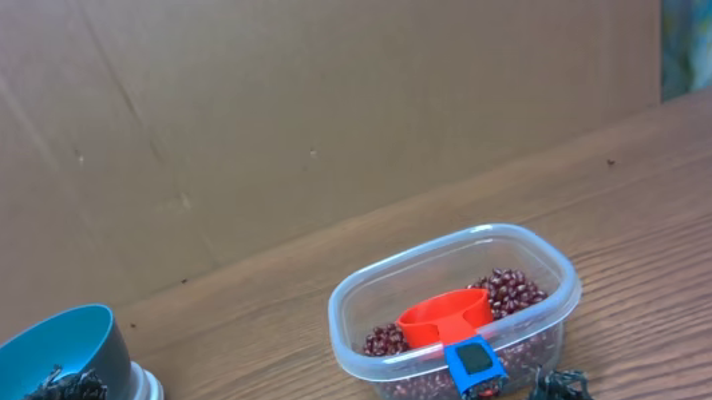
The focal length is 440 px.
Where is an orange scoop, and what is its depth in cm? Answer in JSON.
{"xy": [442, 320], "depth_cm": 26.9}
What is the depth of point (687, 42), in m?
0.556
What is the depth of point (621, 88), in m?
0.573
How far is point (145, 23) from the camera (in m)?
0.515
